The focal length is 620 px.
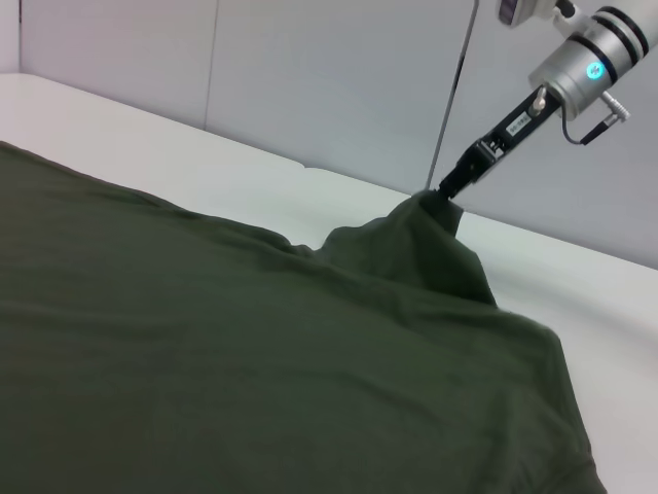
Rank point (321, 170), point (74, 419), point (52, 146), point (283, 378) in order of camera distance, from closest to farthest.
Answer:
point (74, 419)
point (283, 378)
point (52, 146)
point (321, 170)

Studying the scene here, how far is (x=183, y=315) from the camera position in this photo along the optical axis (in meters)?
0.475

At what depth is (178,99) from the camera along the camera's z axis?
99.8 centimetres

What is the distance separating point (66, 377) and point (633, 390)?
0.423 m

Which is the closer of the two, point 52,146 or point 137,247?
point 137,247

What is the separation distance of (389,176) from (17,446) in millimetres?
658

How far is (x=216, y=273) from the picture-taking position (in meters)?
0.551

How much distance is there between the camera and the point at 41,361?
0.395 m

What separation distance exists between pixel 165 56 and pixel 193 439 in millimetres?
767

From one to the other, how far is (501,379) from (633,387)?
122mm

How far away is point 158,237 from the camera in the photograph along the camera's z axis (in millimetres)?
598

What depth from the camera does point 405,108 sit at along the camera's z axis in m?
0.855

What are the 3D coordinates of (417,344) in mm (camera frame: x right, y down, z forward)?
(77, 74, 501)

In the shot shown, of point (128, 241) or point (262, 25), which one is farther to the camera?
point (262, 25)

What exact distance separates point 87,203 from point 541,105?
443 millimetres

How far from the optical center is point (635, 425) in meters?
0.460

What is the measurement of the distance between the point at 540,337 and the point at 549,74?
0.220m

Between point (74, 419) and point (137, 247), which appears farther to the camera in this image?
point (137, 247)

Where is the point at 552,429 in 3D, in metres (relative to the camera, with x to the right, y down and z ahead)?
(0.156, 0.121, 0.427)

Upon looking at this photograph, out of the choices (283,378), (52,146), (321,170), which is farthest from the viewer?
(321,170)

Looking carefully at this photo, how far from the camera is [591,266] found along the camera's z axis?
763 millimetres

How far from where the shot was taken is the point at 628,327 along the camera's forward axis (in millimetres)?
617

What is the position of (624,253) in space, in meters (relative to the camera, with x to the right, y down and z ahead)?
(0.388, 0.003, 0.812)
